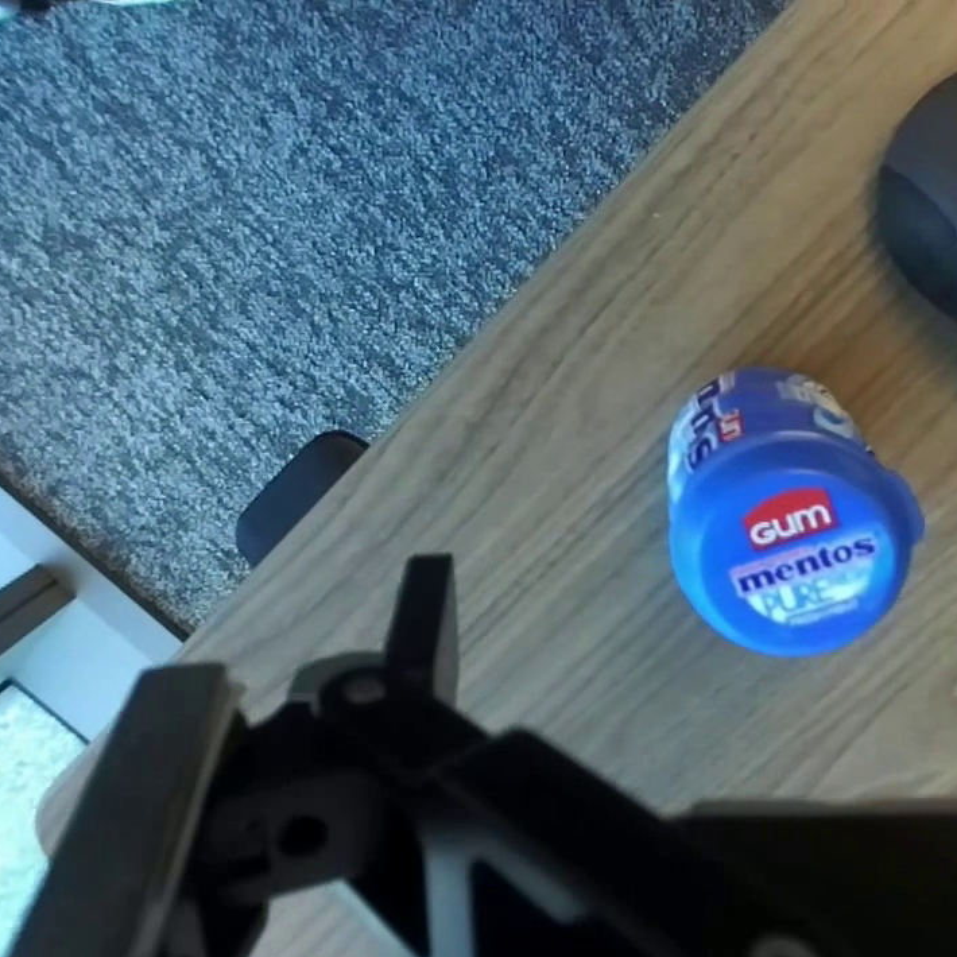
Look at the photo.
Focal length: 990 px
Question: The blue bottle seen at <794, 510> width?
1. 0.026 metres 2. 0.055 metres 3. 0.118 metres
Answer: 2

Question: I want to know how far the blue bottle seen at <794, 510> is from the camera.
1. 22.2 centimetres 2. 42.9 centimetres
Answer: 1

